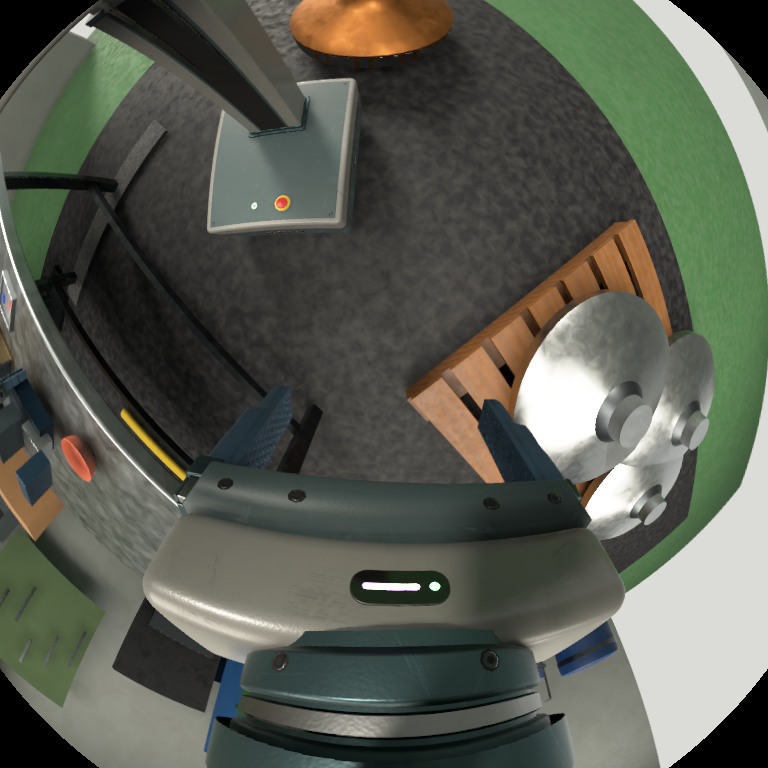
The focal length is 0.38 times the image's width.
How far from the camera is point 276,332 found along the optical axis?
1089 mm

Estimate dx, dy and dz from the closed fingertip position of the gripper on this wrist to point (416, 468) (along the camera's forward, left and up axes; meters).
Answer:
(1.183, -0.155, -0.394)

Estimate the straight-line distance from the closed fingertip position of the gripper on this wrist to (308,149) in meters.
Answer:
0.836

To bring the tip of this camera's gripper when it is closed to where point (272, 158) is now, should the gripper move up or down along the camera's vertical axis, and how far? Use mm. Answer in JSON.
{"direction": "up", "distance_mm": 667}

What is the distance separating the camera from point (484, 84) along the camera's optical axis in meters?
0.649

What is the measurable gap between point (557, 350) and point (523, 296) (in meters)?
0.325

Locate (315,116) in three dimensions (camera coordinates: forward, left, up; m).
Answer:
(0.559, 0.197, 0.770)

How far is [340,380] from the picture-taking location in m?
1.168

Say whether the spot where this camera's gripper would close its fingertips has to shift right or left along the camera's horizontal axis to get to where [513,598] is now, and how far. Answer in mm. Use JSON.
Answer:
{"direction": "right", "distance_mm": 23}

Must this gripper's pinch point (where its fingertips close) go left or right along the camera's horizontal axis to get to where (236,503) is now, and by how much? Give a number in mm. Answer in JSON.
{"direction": "left", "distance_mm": 39}

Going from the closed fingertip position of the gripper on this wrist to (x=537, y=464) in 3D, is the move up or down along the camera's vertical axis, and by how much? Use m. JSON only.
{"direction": "down", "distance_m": 0.019}

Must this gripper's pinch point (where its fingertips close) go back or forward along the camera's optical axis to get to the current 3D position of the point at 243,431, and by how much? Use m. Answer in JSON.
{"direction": "back", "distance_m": 0.053}

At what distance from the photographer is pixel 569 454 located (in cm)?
92.2

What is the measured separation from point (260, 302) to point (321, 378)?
0.400m

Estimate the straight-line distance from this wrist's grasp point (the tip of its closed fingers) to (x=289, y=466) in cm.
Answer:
77.7

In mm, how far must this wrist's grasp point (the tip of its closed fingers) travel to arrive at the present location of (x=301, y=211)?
756

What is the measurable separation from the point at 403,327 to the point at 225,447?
1017 millimetres

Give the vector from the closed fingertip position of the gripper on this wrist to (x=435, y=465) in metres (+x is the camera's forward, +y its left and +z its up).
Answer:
(1.175, -0.247, -0.379)

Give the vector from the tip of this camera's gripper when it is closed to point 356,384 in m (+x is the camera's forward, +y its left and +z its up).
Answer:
(1.011, 0.114, 0.012)

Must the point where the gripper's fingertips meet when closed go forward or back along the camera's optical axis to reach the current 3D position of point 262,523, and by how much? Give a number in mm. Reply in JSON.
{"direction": "back", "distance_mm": 106}
